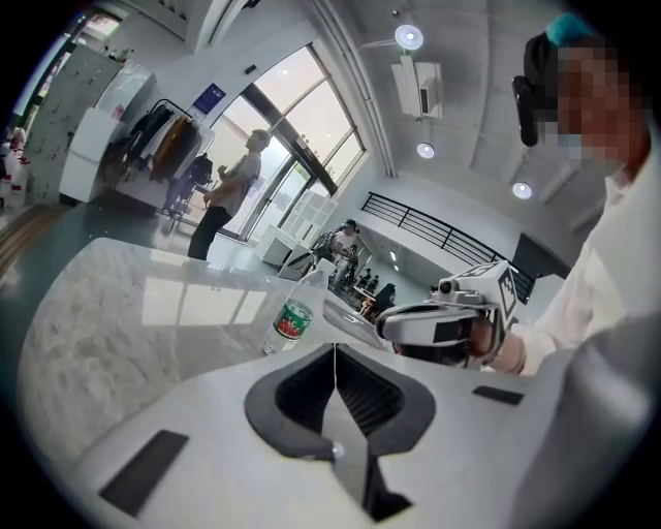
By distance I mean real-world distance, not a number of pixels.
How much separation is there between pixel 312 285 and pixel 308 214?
10.766ft

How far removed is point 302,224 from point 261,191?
1.189m

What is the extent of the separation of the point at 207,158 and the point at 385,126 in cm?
488.4

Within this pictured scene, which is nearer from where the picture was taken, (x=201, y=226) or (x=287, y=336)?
(x=287, y=336)

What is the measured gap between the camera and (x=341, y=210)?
4.816m

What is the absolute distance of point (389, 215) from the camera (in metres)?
4.996

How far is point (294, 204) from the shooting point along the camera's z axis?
12.645 feet

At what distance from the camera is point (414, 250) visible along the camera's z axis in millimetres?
4341

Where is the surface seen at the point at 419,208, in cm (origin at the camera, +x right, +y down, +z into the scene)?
(281.6, -184.3, 452.3)

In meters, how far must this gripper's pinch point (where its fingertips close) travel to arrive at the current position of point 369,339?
0.664

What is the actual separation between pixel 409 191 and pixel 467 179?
206.9 cm

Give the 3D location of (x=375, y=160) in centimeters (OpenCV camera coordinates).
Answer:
(145.2, -359.3, 468.5)

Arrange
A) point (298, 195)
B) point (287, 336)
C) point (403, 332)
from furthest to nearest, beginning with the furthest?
point (298, 195) → point (287, 336) → point (403, 332)

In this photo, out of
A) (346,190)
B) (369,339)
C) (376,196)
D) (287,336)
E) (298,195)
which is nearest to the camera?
(287,336)

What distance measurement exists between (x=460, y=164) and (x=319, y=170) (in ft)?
15.171

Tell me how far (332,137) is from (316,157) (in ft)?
2.713

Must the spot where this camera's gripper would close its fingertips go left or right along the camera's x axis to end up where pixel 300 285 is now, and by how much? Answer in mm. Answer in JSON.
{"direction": "left", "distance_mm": 69}

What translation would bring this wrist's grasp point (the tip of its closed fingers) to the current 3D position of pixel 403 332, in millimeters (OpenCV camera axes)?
(60, 12, 26)

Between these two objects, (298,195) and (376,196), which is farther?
(376,196)

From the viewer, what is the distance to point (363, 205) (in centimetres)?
549.9

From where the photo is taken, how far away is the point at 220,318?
28.5 cm

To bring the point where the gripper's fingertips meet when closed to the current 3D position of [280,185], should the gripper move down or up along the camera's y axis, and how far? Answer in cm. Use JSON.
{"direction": "up", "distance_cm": 192.1}

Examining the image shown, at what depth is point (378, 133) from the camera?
371.5cm

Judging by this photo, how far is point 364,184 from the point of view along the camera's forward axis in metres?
4.941

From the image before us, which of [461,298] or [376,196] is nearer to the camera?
[461,298]

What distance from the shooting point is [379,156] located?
4686 mm

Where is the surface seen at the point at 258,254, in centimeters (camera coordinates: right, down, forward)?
(-159.4, -21.5, 313.7)
